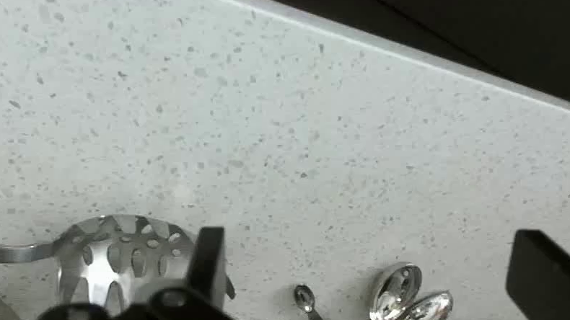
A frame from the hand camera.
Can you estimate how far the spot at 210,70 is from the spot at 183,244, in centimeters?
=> 9.1 centimeters.
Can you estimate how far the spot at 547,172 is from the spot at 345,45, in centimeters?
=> 17.7 centimeters.
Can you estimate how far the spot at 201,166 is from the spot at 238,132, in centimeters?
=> 2.6 centimeters.
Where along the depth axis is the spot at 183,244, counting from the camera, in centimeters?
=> 27.2 centimeters.
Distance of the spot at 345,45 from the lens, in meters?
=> 0.262 meters.
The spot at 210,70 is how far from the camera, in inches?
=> 9.8 inches.
